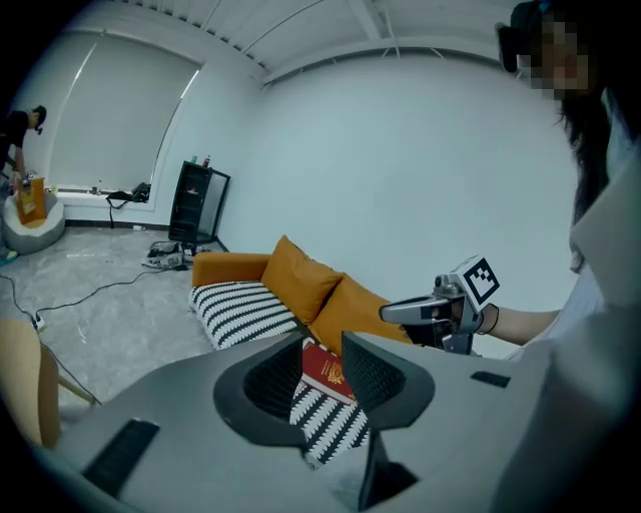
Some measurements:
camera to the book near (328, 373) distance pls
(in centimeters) Somewhere near 50.6 centimeters.
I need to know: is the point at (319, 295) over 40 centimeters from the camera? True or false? True.
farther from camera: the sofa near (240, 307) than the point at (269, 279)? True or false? False.
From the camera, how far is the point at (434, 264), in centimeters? The point at (434, 264) sits about 64.5 centimeters away.
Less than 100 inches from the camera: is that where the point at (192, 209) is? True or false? True.
